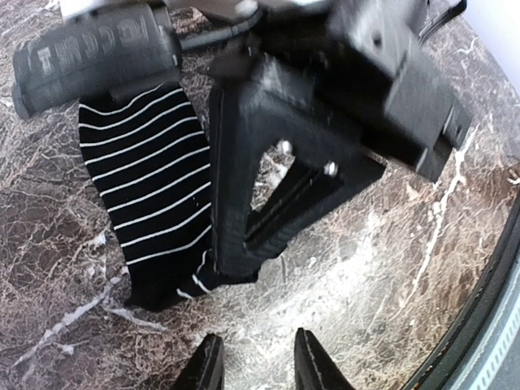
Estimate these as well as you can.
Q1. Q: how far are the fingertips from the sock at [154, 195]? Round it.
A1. approximately 0.11 m

